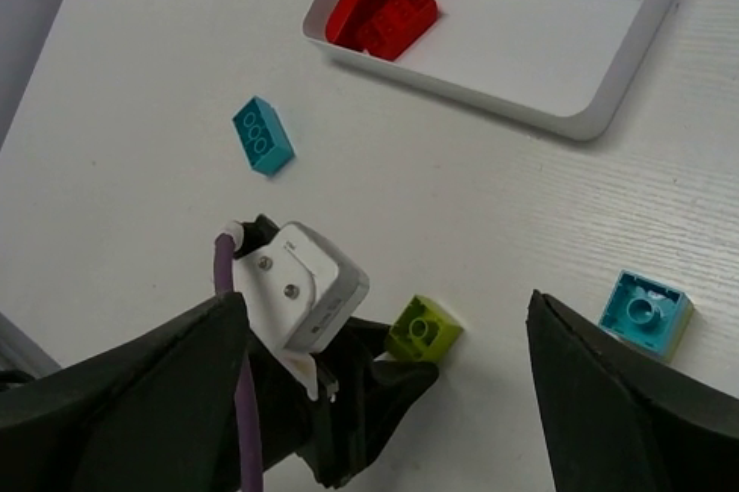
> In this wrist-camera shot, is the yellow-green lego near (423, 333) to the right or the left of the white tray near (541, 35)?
left
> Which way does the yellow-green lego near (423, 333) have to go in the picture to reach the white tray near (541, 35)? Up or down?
up
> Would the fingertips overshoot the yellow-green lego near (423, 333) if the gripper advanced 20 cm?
yep
